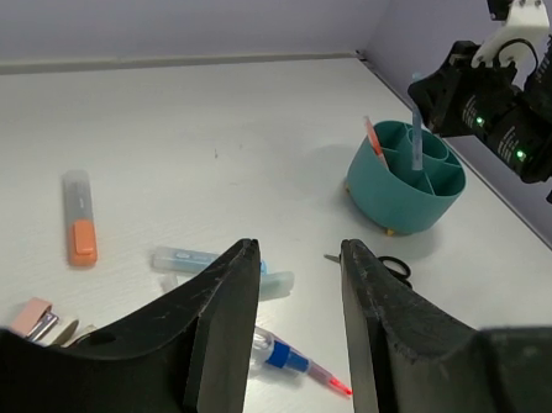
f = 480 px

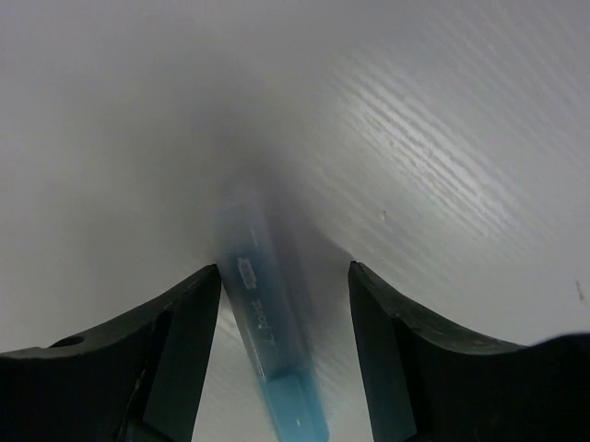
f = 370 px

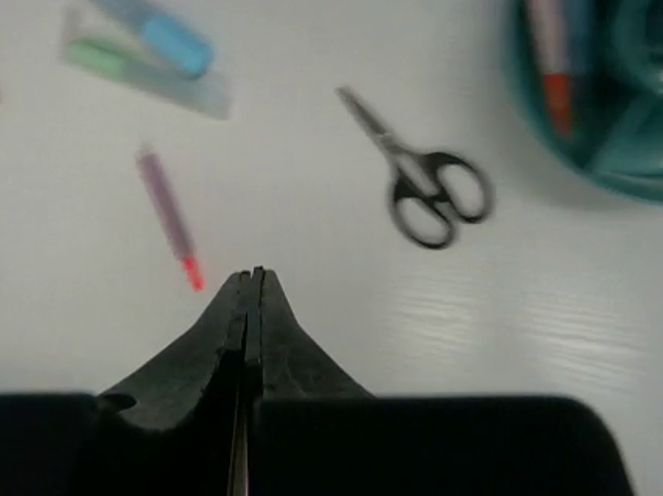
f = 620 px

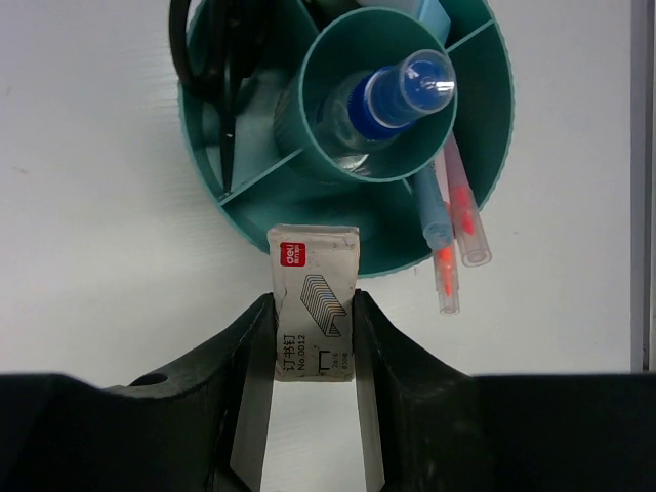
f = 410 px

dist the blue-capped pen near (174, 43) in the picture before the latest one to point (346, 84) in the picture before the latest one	110 mm
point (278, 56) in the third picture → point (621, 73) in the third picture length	197 mm
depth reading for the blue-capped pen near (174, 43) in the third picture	370 mm
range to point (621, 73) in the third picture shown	263 mm
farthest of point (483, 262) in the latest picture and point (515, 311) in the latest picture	point (515, 311) in the latest picture
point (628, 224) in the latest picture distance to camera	338 mm
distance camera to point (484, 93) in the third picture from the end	131 mm
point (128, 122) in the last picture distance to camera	237 mm
